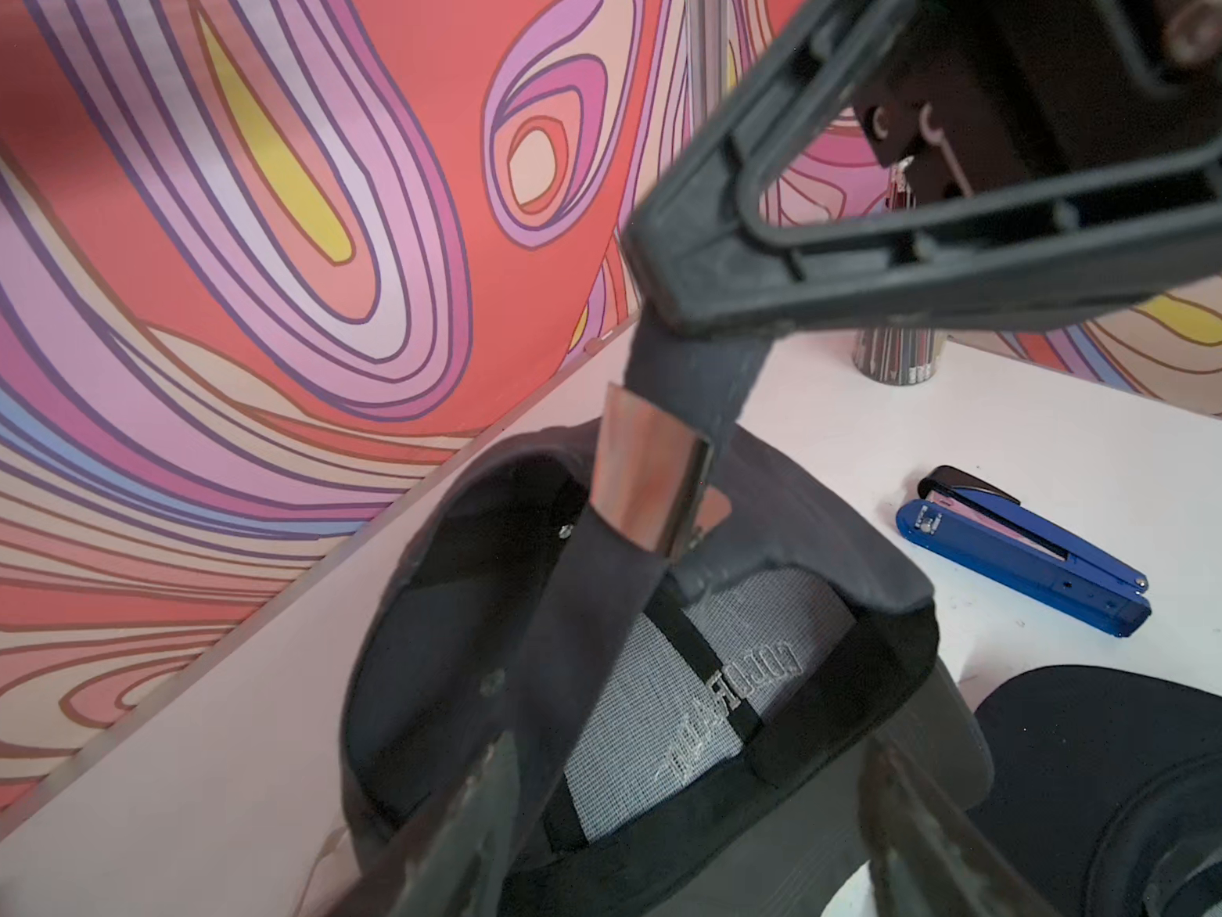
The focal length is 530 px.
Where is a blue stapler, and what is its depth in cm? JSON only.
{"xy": [961, 516], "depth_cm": 37.9}
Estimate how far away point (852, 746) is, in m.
0.194
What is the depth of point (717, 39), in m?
0.599
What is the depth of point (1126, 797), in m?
0.245
